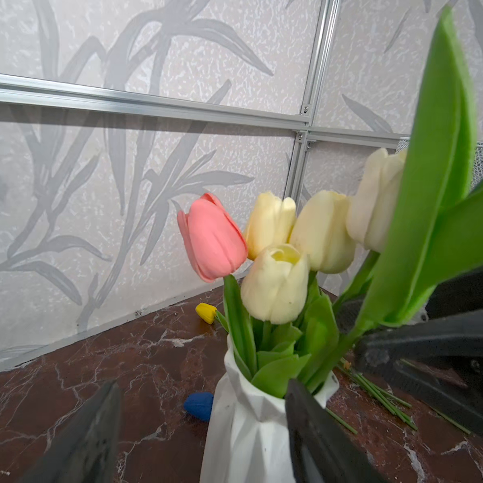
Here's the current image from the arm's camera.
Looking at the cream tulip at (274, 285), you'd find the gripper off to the left in this shot.
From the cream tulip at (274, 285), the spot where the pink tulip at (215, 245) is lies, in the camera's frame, 2.9cm left, 1.9cm up and 0.7cm forward.
